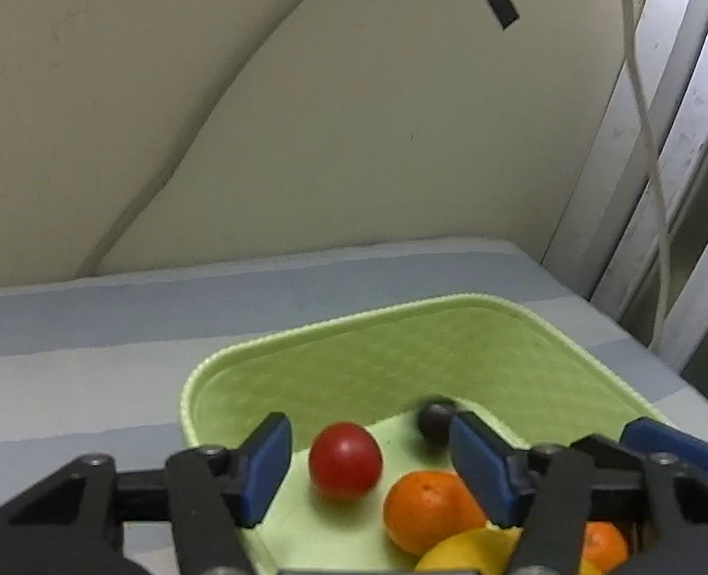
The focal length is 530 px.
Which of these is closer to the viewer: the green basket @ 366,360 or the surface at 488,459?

Looks like the surface at 488,459.

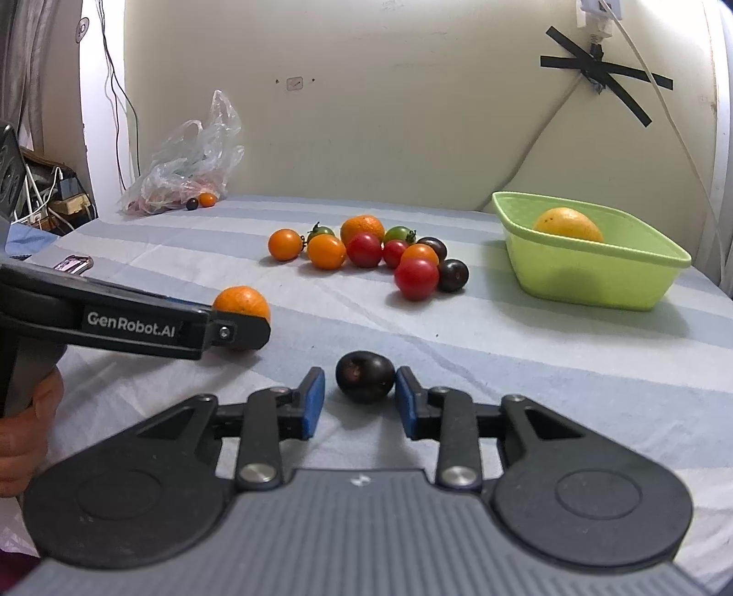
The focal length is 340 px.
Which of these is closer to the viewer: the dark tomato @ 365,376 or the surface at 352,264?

Looks like the dark tomato @ 365,376.

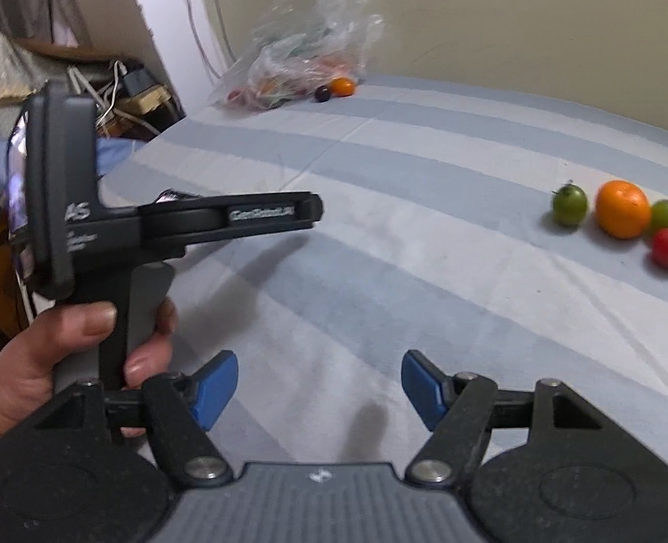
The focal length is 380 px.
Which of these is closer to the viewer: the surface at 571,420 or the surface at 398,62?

Looks like the surface at 571,420.

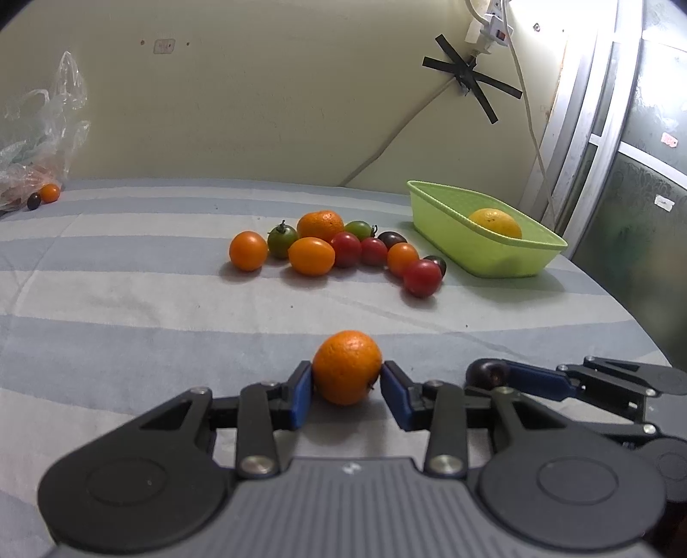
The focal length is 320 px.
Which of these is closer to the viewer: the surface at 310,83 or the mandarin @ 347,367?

Looks like the mandarin @ 347,367.

